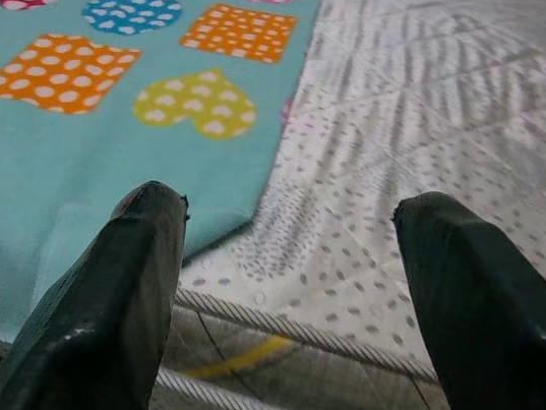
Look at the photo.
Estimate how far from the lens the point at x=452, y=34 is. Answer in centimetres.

roughly 63.3 cm

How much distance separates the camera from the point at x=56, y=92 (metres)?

roughly 0.424 m

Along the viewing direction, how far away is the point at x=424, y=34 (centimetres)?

roughly 62.3 cm

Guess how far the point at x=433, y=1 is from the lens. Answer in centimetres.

roughly 71.9 cm

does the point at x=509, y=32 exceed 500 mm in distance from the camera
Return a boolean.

true

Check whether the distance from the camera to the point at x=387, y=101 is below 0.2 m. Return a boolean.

false

